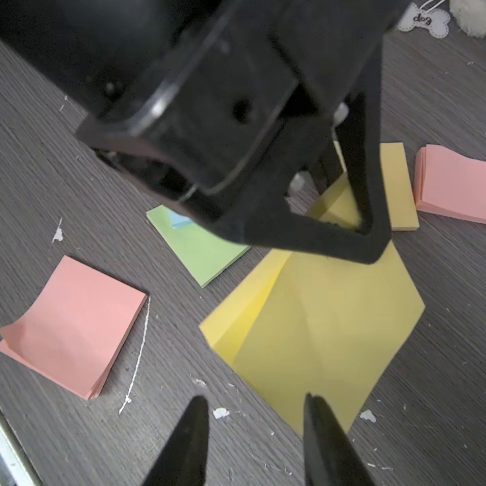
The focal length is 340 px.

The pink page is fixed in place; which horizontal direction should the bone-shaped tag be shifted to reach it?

left

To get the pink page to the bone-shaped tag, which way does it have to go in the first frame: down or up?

up

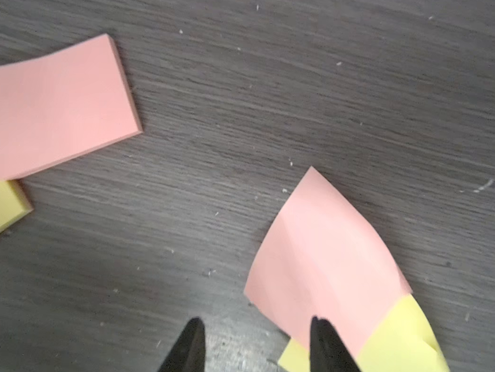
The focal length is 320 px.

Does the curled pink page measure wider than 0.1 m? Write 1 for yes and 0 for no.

0

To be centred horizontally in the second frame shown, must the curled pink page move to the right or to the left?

left

